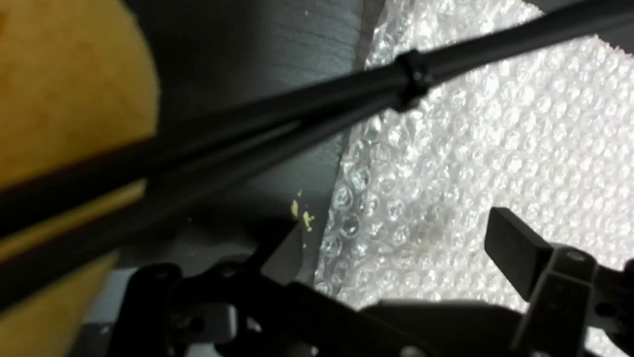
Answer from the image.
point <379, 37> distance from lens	150 mm
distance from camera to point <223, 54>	133 mm
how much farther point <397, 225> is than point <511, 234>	29 mm
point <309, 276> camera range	97 mm
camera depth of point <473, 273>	191 mm
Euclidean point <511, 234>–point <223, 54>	128 mm
